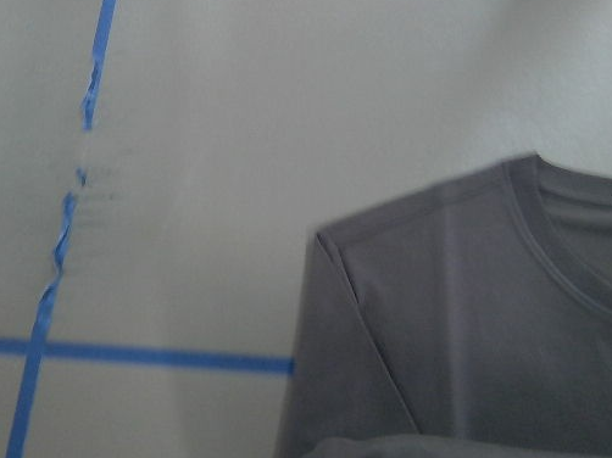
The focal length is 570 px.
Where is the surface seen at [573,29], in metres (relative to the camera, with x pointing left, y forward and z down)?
(-0.201, 0.427, -0.150)

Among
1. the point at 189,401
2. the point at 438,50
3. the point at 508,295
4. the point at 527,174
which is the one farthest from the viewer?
the point at 438,50

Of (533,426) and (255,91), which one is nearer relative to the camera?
(533,426)

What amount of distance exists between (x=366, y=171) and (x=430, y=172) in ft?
0.144

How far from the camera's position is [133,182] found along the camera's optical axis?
376mm

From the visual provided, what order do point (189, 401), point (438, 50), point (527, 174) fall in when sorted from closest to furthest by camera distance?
point (189, 401) → point (527, 174) → point (438, 50)

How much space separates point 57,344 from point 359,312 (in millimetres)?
185

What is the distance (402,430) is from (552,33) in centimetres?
30.6

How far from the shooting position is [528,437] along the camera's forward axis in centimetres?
33.9

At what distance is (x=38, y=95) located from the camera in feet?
1.284

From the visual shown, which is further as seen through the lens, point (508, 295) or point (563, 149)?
point (563, 149)

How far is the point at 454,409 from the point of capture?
341mm

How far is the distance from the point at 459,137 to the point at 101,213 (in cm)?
24.8

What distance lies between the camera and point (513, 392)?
1.136 feet

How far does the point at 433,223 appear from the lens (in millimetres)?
376

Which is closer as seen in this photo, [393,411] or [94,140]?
[393,411]

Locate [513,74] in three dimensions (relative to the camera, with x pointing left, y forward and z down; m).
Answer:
(-0.151, 0.413, -0.112)

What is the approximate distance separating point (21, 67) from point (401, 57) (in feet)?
0.902

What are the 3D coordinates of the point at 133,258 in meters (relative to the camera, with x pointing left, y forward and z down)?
(0.110, 0.361, 0.019)

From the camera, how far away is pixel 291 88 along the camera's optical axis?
0.402 m

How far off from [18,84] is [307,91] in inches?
8.09

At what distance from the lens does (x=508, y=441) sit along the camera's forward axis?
0.338m

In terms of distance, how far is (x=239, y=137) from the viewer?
389mm
